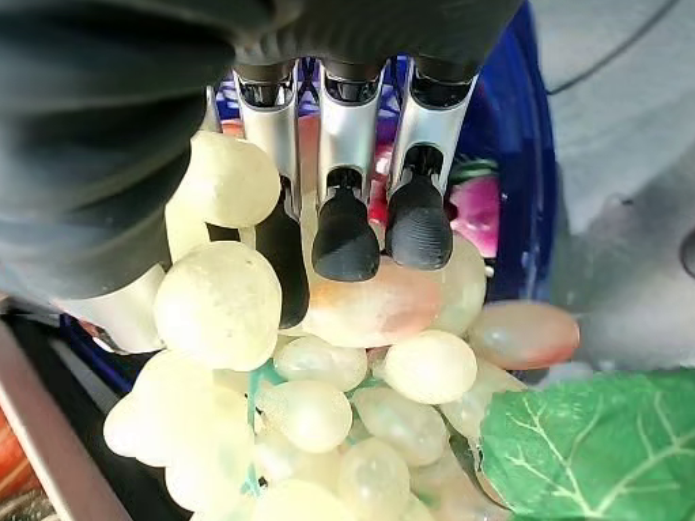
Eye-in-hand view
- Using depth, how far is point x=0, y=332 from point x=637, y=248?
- 71.1 centimeters
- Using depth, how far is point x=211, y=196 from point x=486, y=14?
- 6.5 centimeters
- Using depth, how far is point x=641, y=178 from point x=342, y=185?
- 56.5 centimeters
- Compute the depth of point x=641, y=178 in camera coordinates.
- 56.7 centimeters
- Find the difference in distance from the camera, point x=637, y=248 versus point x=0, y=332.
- 16.3 centimeters
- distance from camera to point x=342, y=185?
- 13.1 centimeters
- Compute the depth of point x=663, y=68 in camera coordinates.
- 56.6 centimeters
